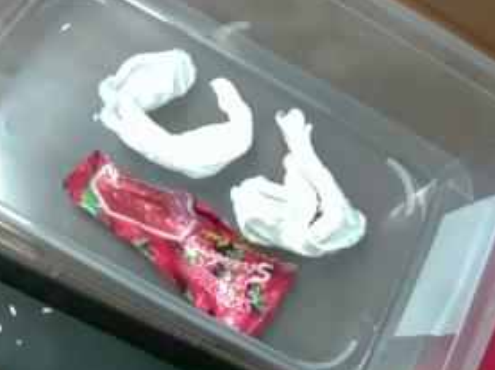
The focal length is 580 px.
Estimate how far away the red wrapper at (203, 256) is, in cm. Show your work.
Actual size ≈ 13.4 cm
Edge pixels: (78, 168), (275, 307)
Apparent size = sqrt((275 - 78)^2 + (307 - 168)^2) = 241 px
Depth = focal length * actual size / apparent size = 580 * 13.4 / 241 = 32.2 cm
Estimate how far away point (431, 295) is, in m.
0.305
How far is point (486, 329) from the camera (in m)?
0.255
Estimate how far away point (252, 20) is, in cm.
35.3
